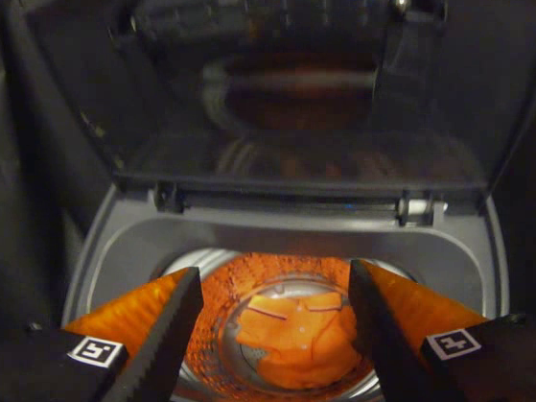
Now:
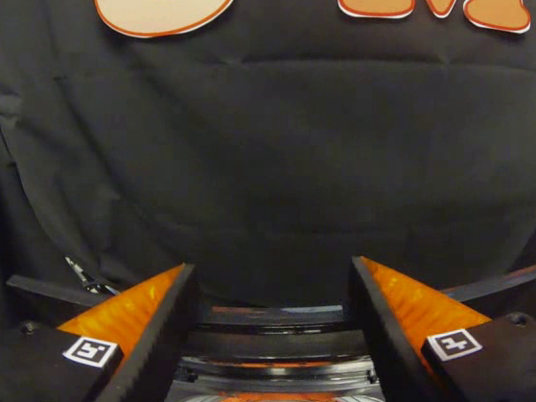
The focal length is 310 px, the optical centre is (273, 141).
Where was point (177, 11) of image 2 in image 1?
out of view
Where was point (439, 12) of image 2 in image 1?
out of view
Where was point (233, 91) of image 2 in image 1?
out of view
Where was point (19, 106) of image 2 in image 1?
out of view
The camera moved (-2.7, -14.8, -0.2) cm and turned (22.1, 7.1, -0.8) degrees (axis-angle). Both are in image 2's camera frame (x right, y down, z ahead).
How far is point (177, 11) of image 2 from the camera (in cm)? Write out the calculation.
Match in image 1: out of view, so can't triangulate
Depth by eye ≈ 46.0 cm
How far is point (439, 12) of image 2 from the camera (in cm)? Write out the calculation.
Match in image 1: out of view, so can't triangulate
Depth by eye ≈ 41.4 cm
